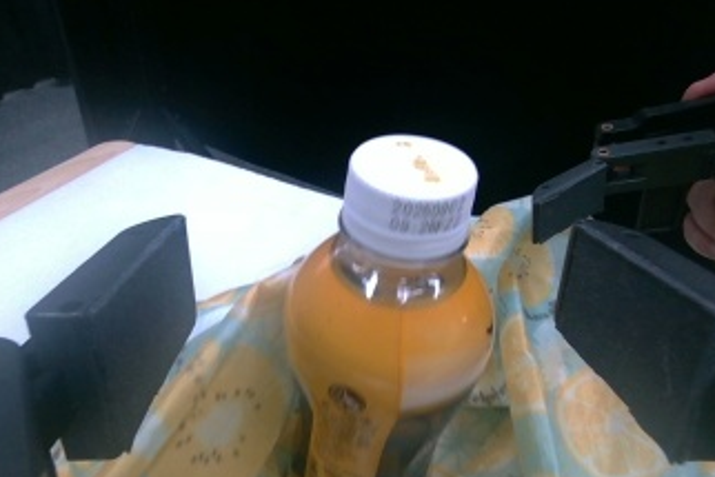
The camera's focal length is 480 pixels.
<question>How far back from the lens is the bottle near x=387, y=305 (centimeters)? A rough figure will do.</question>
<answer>12 centimeters</answer>
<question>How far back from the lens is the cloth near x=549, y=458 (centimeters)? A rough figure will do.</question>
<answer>18 centimeters</answer>
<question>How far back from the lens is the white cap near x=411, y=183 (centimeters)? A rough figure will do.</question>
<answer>11 centimeters</answer>
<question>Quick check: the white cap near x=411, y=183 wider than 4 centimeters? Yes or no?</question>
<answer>no</answer>
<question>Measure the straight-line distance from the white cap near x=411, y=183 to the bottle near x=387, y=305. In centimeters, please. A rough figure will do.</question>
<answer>3 centimeters</answer>
